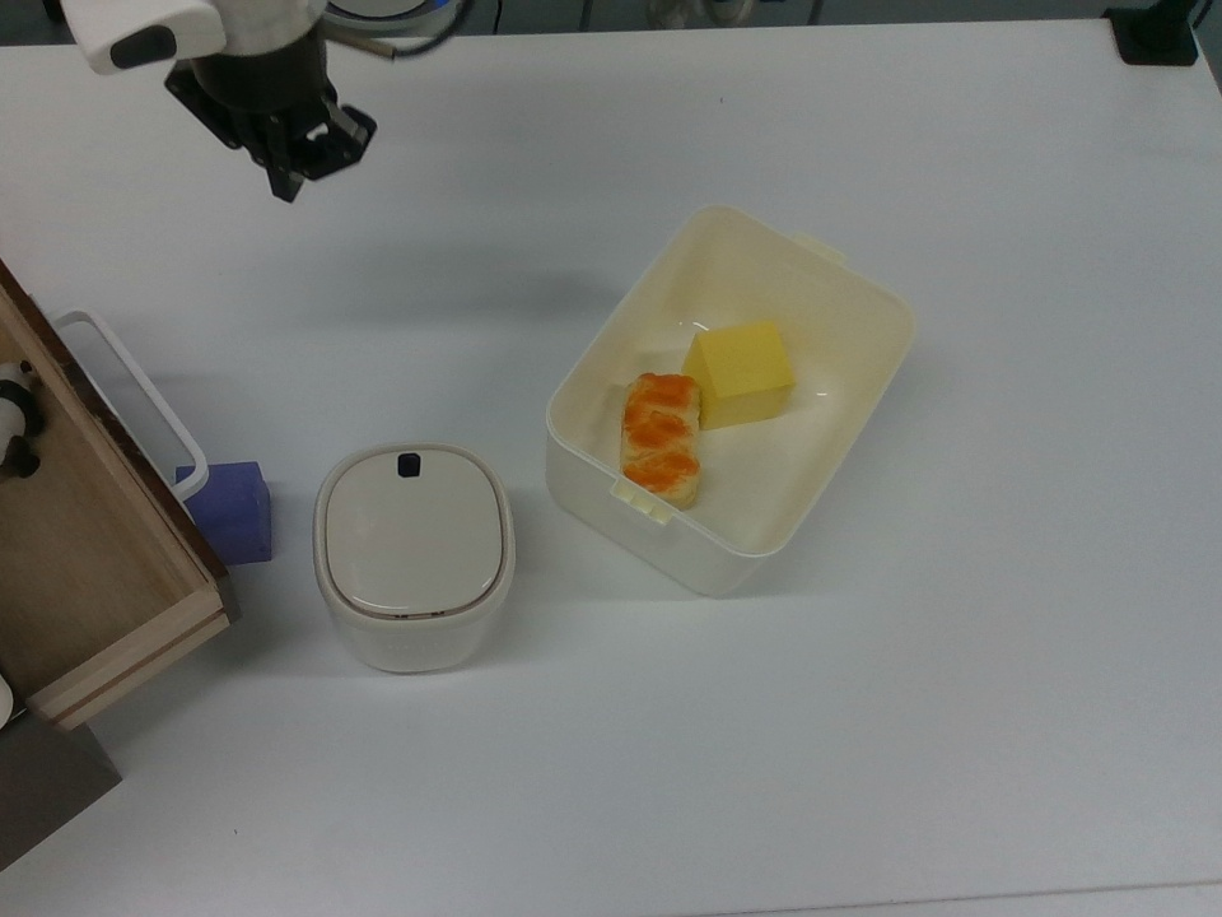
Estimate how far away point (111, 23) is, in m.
0.524
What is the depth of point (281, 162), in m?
0.691
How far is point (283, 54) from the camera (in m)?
0.570
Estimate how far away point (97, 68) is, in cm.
53.8
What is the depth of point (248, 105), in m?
0.600
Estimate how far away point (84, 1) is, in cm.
52.9
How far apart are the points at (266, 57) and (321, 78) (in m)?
0.052
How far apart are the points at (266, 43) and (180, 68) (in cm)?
13.3
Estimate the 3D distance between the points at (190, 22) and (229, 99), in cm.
7.5
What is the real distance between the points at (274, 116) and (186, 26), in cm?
11.0
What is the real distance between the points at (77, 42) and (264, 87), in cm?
9.6
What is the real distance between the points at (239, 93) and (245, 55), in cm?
2.7
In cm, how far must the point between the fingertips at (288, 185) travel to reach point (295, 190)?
1.6
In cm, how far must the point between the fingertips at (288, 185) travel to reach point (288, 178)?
2.5
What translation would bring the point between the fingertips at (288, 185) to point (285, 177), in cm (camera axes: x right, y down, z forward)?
0.3, 0.2, -2.8
